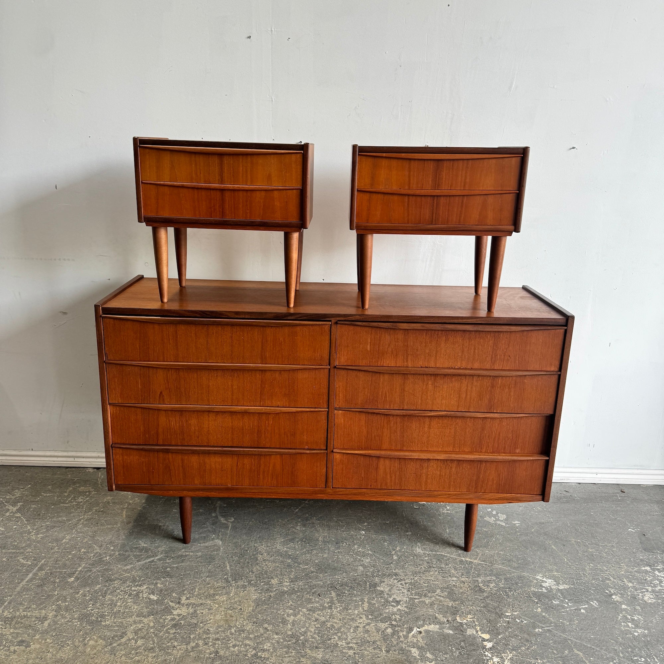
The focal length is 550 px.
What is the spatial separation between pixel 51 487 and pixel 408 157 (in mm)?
1910

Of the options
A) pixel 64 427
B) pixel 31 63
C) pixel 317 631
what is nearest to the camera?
pixel 317 631

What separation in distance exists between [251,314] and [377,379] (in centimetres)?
45

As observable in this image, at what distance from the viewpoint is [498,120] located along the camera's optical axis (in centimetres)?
205

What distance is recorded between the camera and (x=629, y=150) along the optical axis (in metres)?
2.07

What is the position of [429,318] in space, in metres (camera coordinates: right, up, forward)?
(0.30, 0.04, 1.69)

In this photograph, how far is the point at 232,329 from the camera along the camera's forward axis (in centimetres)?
171

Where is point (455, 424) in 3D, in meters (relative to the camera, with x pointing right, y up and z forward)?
(0.40, -0.30, 1.79)

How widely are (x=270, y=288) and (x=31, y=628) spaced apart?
4.20 feet

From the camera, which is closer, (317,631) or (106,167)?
(317,631)

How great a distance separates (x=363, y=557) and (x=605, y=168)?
67.0 inches

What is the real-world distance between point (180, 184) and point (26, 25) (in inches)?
38.3

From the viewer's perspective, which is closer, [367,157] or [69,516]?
[367,157]

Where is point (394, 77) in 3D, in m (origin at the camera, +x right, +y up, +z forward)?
(0.23, 0.94, 2.02)

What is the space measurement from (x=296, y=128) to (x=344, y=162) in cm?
22

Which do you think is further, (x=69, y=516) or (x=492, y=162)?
(x=69, y=516)

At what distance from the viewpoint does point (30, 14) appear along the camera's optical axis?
77.4 inches

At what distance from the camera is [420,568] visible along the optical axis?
1.84m

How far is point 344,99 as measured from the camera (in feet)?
6.67

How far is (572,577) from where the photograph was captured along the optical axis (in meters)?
1.81

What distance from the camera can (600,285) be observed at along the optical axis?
2.21 metres

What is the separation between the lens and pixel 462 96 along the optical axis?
203cm

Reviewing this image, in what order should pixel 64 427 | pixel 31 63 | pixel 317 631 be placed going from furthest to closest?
pixel 64 427 > pixel 31 63 > pixel 317 631
